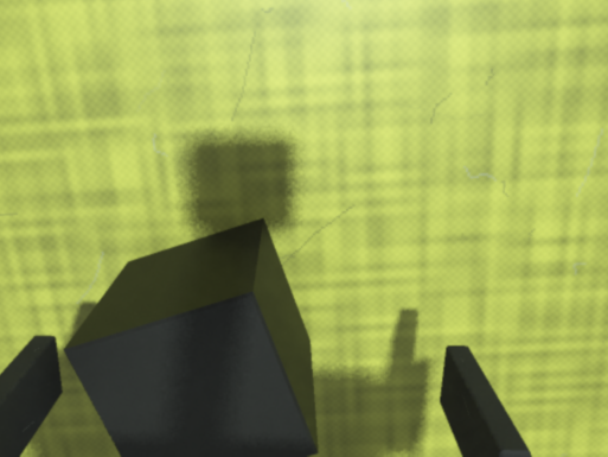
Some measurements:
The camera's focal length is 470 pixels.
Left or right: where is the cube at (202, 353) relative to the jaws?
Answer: left
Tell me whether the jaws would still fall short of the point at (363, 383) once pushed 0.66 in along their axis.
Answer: Yes.
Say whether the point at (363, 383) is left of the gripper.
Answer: No.
